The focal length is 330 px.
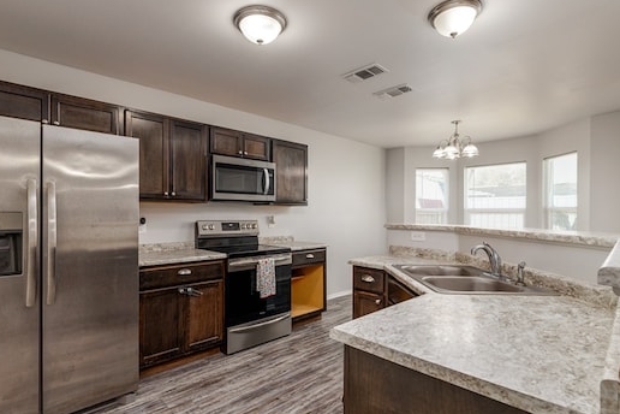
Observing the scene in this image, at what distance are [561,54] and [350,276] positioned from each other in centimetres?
381

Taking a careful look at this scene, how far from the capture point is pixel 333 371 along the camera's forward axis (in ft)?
8.92

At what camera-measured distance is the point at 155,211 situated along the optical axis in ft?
10.4

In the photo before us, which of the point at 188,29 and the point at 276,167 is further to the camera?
the point at 276,167

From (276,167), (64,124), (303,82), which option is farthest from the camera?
(276,167)

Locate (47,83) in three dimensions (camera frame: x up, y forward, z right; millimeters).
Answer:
(1000, 2602, -2141)

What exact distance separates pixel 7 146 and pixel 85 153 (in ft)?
1.24

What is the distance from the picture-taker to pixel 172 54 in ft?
8.33

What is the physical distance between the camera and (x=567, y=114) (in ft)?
14.0

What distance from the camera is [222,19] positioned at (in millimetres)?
2096

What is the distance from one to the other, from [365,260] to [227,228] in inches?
65.6

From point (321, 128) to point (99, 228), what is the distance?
336 cm

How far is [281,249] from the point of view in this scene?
3.42m

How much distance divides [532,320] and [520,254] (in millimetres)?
880

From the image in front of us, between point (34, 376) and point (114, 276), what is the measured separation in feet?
2.22

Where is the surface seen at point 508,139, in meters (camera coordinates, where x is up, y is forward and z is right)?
(1.11, 5.58, 3.26)

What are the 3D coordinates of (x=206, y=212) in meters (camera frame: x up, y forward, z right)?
(-0.06, 3.57, -1.15)

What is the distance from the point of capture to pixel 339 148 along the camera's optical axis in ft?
17.5

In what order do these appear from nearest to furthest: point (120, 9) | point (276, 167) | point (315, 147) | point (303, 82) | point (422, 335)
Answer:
point (422, 335) → point (120, 9) → point (303, 82) → point (276, 167) → point (315, 147)

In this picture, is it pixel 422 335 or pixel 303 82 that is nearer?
pixel 422 335

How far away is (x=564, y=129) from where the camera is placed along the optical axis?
478 cm

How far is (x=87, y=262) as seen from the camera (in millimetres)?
2037

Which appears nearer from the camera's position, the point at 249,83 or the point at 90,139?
the point at 90,139
